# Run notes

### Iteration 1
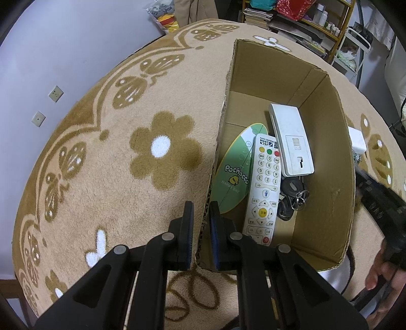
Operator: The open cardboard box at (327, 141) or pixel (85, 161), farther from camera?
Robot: pixel (85, 161)

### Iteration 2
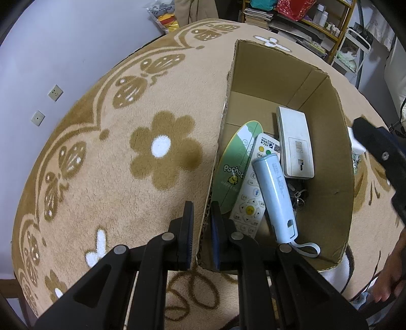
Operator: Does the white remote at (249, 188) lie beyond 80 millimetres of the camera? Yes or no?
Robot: Yes
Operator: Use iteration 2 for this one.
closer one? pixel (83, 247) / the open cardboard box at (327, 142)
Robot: open cardboard box at (327, 142)
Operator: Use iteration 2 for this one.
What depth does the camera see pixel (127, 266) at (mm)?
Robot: 60

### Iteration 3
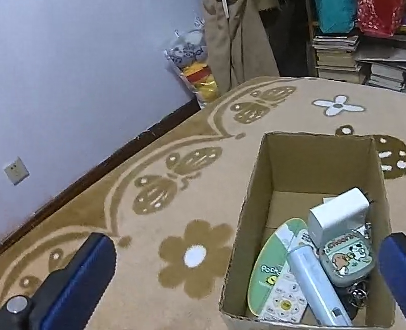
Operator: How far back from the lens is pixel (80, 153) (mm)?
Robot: 1296
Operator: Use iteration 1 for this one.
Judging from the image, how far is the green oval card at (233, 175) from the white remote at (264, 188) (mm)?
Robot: 43
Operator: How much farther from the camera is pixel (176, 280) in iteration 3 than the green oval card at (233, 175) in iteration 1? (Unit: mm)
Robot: 187
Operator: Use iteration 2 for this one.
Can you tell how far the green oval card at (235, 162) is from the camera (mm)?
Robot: 200
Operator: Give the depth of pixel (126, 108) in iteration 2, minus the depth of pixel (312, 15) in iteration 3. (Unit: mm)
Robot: -903
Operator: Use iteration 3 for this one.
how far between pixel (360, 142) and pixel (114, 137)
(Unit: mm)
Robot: 1188
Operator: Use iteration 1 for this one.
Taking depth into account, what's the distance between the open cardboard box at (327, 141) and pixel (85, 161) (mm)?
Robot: 379
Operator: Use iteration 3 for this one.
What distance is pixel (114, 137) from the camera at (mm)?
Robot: 1382
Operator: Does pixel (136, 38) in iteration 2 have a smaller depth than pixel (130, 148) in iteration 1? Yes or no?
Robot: No
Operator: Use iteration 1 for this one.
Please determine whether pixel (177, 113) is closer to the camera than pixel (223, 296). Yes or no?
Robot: No
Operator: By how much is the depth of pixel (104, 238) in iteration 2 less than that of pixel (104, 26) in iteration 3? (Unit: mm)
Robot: 1001
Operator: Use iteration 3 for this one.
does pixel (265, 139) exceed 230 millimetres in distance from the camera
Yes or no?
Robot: Yes
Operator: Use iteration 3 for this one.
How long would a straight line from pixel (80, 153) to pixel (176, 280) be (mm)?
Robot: 1054
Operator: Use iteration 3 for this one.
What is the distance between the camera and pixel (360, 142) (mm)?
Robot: 356
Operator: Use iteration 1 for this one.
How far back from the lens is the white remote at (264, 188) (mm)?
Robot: 177
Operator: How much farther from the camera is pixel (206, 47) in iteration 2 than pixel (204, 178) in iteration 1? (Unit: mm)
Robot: 97
